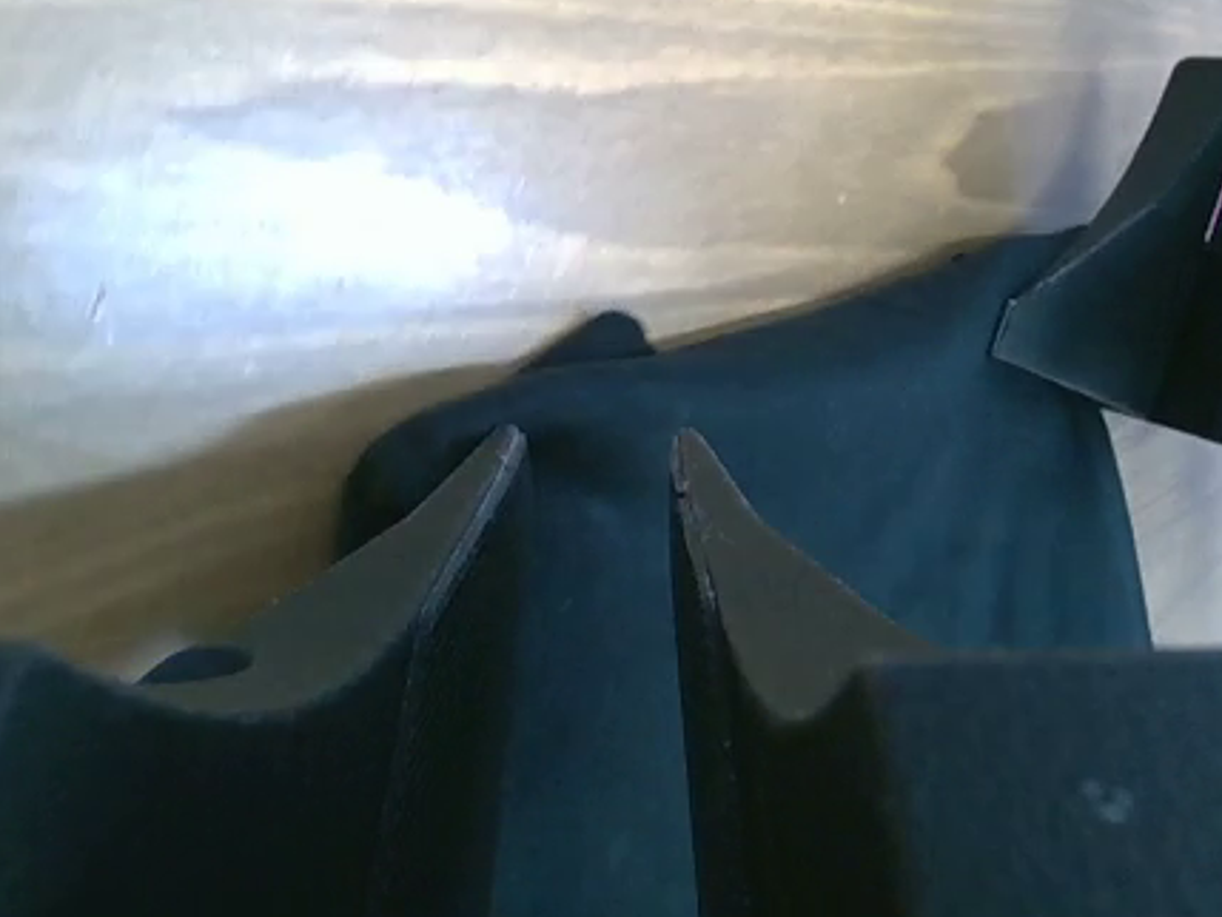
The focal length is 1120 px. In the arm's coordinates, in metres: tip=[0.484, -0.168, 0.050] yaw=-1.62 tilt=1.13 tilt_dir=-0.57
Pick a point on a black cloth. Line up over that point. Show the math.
Black cloth: pixel (927, 468)
Going straight down, the gripper lands at: (450, 439)
Gap right in the picture ≈ 0.123 m
Gap up in the picture ≈ -0.013 m
Picture right, in the arm's axes = (cos(yaw), sin(yaw)) = (cos(-1.62), sin(-1.62)) = (-0.049, -0.999)
Picture up, in the arm's axes = (-sin(yaw), cos(yaw)) = (0.999, -0.049)
Move = gap right × picture right + gap up × picture up = 0.123 × (-0.049, -0.999) + (-0.013) × (0.999, -0.049) = (-0.019, -0.122) m
Goal = tip + move = (0.484, -0.168) + (-0.019, -0.122) = (0.465, -0.290) m
Distance to move = √((-0.019)² + (-0.122)²) = 0.123 m
Lined up before moving (within 0.02 m)? 0.123 ≥ 0.02, so no
